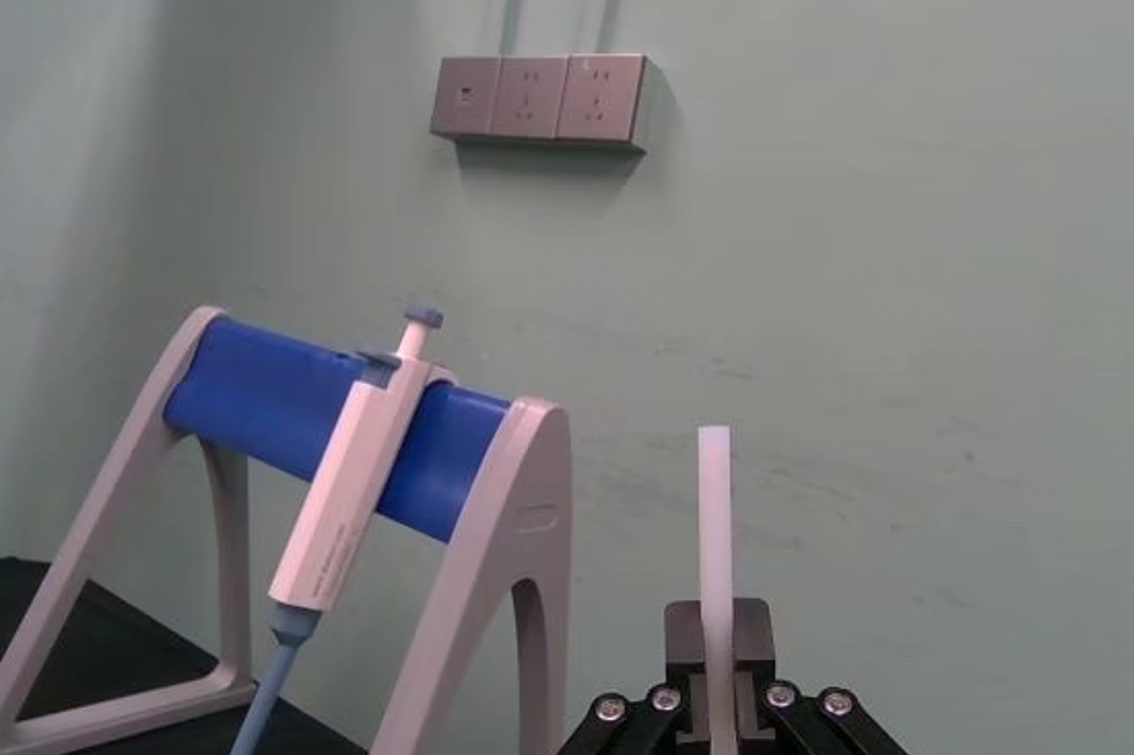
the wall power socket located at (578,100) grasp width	9.3 cm
